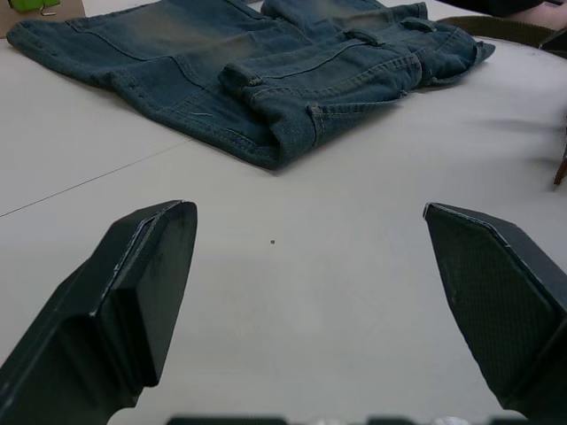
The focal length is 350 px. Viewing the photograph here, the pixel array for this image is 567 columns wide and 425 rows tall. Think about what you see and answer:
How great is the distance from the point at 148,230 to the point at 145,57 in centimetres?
36.0

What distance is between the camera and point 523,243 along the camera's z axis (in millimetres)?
68

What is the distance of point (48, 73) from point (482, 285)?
15.63 inches

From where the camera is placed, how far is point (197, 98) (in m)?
0.31

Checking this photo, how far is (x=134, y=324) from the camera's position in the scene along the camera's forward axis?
0.201 ft

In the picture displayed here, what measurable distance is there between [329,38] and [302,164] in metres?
0.26

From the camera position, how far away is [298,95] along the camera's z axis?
30.7 cm

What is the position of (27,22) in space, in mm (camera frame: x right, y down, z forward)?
(-261, -196, 360)

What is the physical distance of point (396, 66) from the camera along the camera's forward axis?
0.36 metres

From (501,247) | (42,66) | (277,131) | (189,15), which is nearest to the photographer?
(501,247)

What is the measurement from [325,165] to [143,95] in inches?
6.65

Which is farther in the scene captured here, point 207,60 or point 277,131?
point 207,60

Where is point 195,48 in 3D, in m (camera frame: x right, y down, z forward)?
(-0.090, -0.174, 0.370)

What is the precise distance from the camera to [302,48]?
39.3 centimetres

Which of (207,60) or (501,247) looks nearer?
(501,247)

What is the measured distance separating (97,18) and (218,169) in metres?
0.31

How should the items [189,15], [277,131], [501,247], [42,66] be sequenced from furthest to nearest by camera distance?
[189,15] → [42,66] → [277,131] → [501,247]

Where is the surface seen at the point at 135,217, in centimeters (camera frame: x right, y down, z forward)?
(-3.1, 0.1, 7.5)

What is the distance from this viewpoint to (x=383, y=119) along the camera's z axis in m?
0.34

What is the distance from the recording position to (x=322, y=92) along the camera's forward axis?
32.7 centimetres

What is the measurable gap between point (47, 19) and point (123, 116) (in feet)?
0.66

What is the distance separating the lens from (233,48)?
39.6 cm
